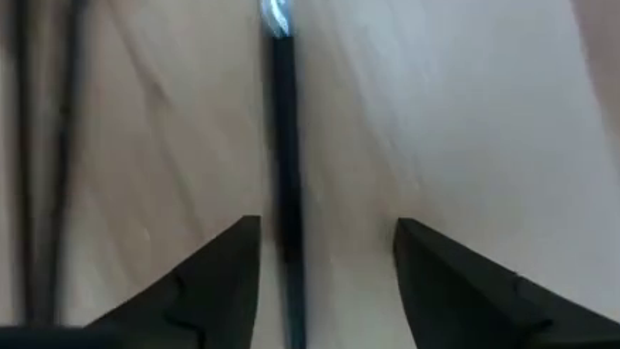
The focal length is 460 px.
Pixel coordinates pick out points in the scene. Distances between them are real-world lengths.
The spot at <468, 54> to the spot at <106, 257>, how far? Tell me briefly.
=> approx 99 millimeters
The spot at <307, 109> to the spot at <555, 17>, how far? Tell me briefly.
=> approx 58 millimeters
The spot at <239, 263> to the spot at <221, 304>, how far? Tell me briefly.
=> approx 13 millimeters
